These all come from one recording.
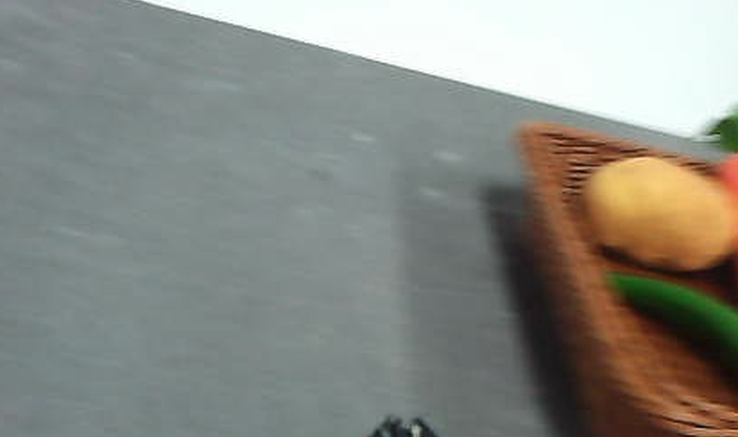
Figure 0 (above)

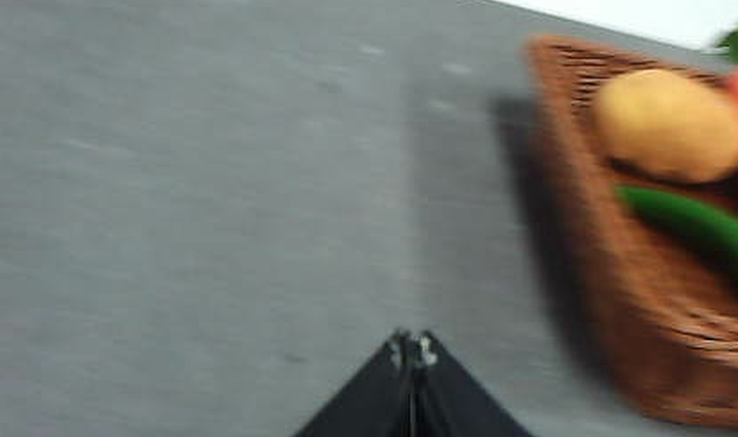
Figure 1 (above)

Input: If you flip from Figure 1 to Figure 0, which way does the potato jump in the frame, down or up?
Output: down
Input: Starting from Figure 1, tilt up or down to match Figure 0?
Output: up
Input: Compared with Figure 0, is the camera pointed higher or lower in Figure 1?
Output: lower
